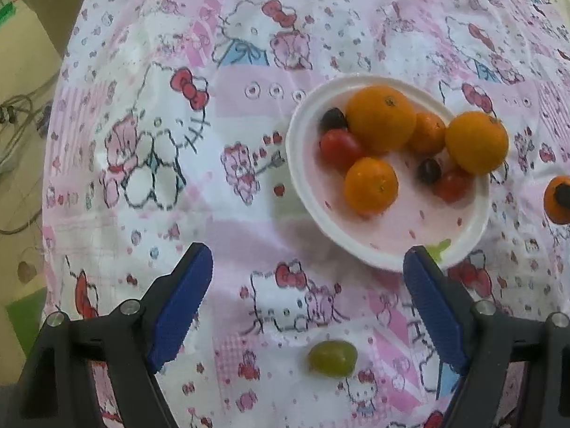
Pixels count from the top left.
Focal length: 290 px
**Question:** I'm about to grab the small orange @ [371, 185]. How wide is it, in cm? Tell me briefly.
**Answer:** About 4 cm across.

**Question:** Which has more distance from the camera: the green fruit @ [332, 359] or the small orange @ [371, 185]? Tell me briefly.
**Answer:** I think the small orange.

